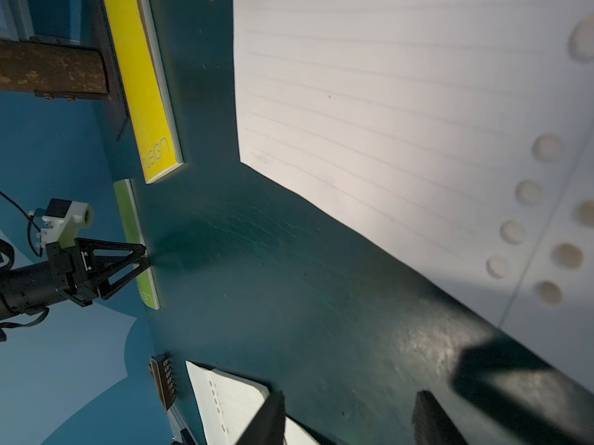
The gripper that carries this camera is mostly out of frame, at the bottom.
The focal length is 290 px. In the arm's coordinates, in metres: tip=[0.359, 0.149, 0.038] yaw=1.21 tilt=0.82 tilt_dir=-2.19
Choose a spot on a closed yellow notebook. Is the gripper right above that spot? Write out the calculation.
Closed yellow notebook: pixel (147, 90)
Spot straight below the gripper: (398, 376)
Offset right in the image ≈ -0.282 m
Offset up in the image ≈ 0.134 m
Image right, in the arm's axes = (cos(yaw), sin(yaw)) = (cos(1.21), sin(1.21)) = (0.353, 0.936)
Image up, in the arm's axes = (-sin(yaw), cos(yaw)) = (-0.936, 0.353)
Move = offset right × image right + offset up × image up = -0.282 × (0.353, 0.936) + 0.134 × (-0.936, 0.353) = (-0.225, -0.217) m
Target = tip + move = (0.359, 0.149) + (-0.225, -0.217) = (0.134, -0.068) m
Length of the move = √((-0.225)² + (-0.217)²) = 0.313 m
Lined up (within 0.02 m)? 0.313 ≥ 0.02, so no
